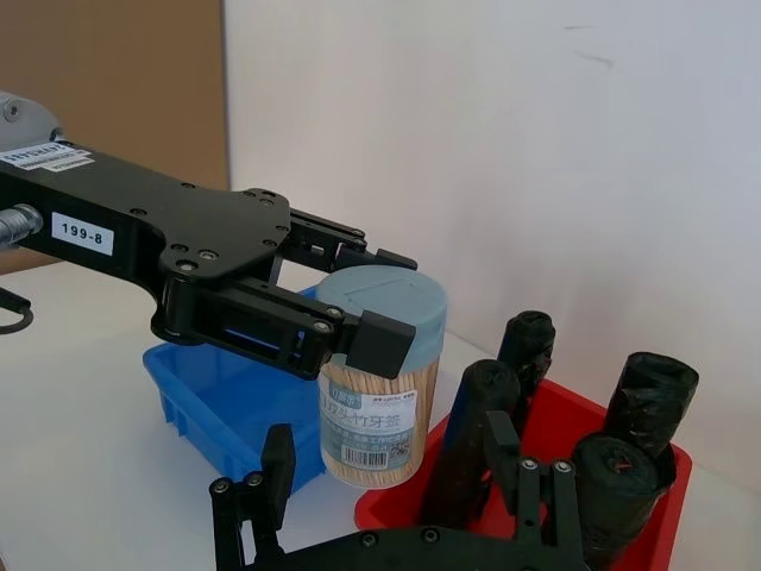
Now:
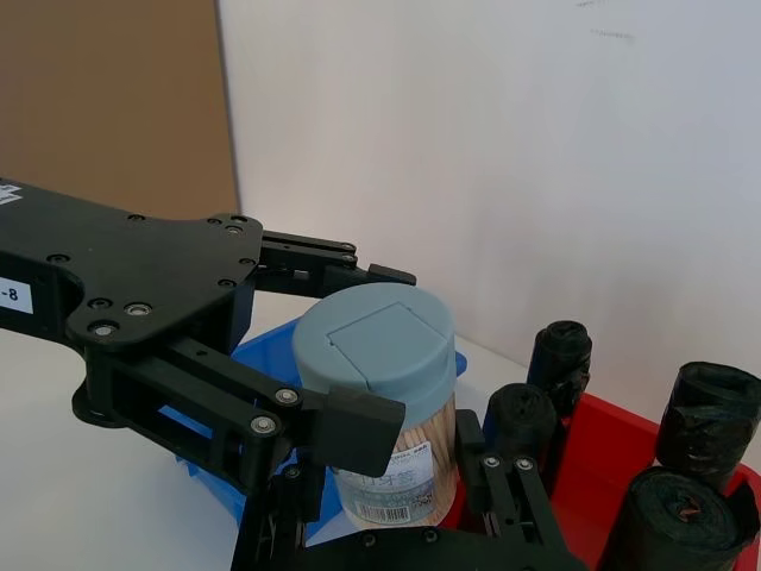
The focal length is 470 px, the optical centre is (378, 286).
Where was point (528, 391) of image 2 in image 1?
[498, 367]
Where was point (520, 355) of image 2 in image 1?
[489, 343]
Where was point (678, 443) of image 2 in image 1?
[621, 420]
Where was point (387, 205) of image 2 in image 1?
[375, 196]
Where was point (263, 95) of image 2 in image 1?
[262, 81]
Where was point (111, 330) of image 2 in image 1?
[191, 267]
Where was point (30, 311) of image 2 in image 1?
[109, 253]
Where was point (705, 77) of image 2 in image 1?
[670, 105]
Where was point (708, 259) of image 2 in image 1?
[661, 266]
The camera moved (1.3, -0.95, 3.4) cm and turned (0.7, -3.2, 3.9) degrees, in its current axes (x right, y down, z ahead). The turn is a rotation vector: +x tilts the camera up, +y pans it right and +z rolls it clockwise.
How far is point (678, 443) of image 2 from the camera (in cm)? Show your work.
Same point in image 1: (621, 420)
Lens distortion: small
Corrected for the turn = (621, 420) rotated by (-0.7, 3.2, -3.9) degrees = (665, 412)
Shift in y = 412 − 443 = -31 px
Pixels from centre = 412 − 286 = 126 px
Depth = (focal length × move down − pixels from centre × move ahead) / shift = (470 × (-0.95) − 126 × 3.4) / (-31) = (-446.5 − 428.4) / (-31) = -874.9 / (-31) = 28.2 cm
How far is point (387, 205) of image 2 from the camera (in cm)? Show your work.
Same point in image 1: (375, 196)
Lens distortion: small
Corrected for the turn = (375, 196) rotated by (-0.7, 3.2, -3.9) degrees = (395, 201)
Shift in x = 395 − 387 = 8 px, too small to triangulate
Depth ≈ 62.0 cm
